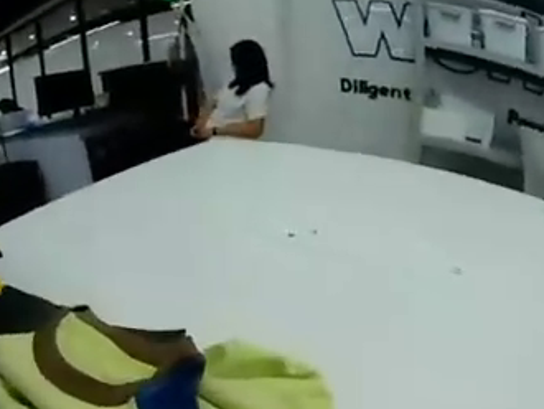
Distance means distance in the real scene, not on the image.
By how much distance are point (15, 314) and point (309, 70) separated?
8.649ft

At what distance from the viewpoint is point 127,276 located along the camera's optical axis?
1.194ft

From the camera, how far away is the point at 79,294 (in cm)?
32.4

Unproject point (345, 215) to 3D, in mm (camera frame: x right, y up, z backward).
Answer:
(119, -14, -554)

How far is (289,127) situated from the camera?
8.984ft

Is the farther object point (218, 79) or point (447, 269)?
point (218, 79)

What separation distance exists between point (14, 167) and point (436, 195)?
2.492 meters

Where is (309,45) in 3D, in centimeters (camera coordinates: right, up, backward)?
(33.4, 121.9, -247.6)

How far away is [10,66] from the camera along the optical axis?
408.3 cm

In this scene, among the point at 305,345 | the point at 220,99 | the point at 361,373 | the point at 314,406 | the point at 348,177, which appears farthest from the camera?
the point at 220,99

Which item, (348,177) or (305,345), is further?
(348,177)

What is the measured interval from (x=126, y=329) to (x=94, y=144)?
197.8 centimetres

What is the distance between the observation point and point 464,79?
2.126 m

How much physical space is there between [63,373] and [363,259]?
0.351 metres

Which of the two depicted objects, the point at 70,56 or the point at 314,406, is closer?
the point at 314,406

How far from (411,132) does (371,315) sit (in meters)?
2.388

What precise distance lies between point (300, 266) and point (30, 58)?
5.451 m

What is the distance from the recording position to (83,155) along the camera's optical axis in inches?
74.82

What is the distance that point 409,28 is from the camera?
2171 mm

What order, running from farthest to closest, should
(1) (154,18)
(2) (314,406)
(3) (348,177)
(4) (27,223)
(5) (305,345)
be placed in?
(1) (154,18) → (3) (348,177) → (4) (27,223) → (5) (305,345) → (2) (314,406)

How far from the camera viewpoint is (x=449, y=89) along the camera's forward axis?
2193 millimetres

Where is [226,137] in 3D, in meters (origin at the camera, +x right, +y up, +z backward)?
(-0.246, 0.385, -1.964)

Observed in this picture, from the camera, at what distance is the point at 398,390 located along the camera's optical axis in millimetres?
232
